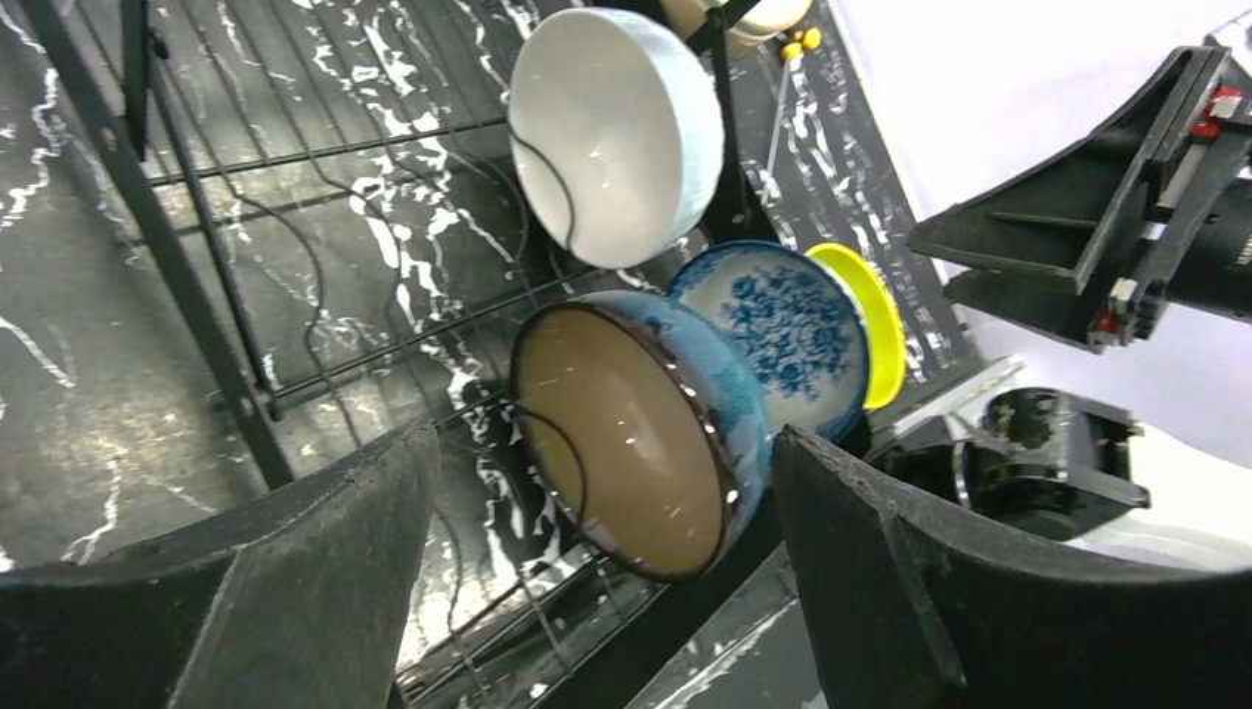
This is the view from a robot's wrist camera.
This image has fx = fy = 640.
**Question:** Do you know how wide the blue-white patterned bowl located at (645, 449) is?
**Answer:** approx. 11.2 cm

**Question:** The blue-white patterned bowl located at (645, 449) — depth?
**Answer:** approx. 27.5 cm

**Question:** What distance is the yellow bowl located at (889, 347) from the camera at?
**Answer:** approx. 44.2 cm

